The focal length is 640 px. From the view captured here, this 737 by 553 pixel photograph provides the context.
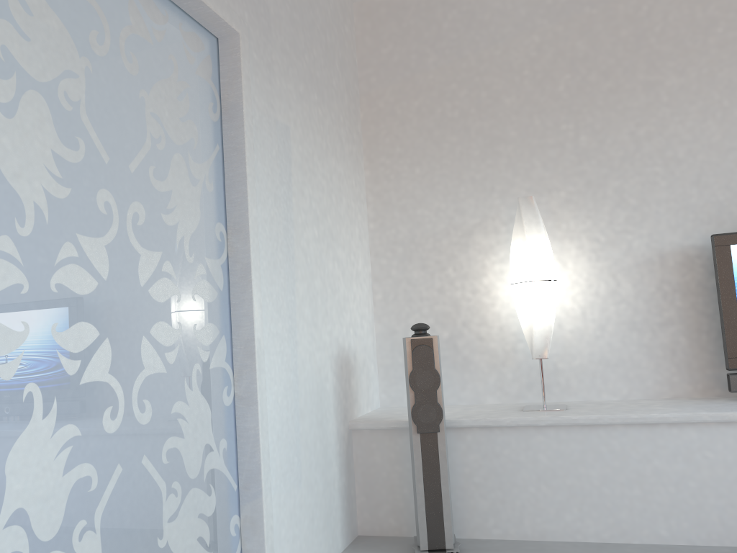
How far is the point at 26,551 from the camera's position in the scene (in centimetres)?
161

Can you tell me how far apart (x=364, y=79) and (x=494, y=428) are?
2.53 meters

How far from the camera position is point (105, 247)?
1.98 meters

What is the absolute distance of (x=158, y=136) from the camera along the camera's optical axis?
7.56ft

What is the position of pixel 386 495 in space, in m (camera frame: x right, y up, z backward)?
(0.10, -1.24, -3.63)

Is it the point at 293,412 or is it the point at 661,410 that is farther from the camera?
the point at 661,410

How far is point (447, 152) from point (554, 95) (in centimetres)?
76

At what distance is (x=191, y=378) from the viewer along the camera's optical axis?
7.75ft

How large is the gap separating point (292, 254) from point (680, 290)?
2331 mm

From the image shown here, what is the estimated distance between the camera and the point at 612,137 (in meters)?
3.97

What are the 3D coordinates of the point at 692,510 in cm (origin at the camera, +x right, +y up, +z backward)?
(160, -116, -317)

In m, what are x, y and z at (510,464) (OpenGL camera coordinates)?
(0.77, -1.01, -3.44)

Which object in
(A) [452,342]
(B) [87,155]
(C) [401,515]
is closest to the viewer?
(B) [87,155]

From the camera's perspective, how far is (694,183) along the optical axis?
3812mm

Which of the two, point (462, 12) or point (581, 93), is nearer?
point (581, 93)

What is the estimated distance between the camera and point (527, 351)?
4.03m

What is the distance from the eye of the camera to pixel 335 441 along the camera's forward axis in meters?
3.45

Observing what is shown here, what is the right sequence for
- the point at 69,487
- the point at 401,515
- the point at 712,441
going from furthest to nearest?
the point at 401,515 > the point at 712,441 > the point at 69,487

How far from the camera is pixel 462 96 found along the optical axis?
427 centimetres

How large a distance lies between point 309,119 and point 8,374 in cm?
229

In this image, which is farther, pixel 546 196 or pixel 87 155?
pixel 546 196

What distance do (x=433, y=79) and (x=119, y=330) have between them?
3034 mm

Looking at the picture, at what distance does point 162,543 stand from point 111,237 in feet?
3.36
